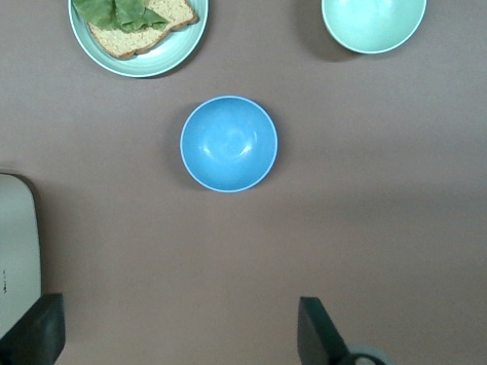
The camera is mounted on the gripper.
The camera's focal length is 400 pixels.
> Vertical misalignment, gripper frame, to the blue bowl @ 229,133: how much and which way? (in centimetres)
Up by 7.6 centimeters.
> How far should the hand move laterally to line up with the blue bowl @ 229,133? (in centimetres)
Right by 4.4 centimeters.
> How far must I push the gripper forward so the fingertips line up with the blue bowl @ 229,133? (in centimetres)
Approx. 44.0 centimeters.
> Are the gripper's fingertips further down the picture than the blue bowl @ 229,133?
Yes.
